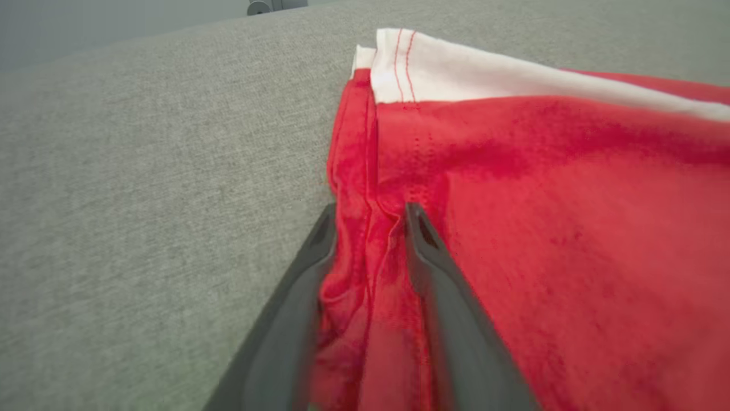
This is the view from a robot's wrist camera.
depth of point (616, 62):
18 centimetres
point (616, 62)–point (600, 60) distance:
1 centimetre
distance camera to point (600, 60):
18 centimetres
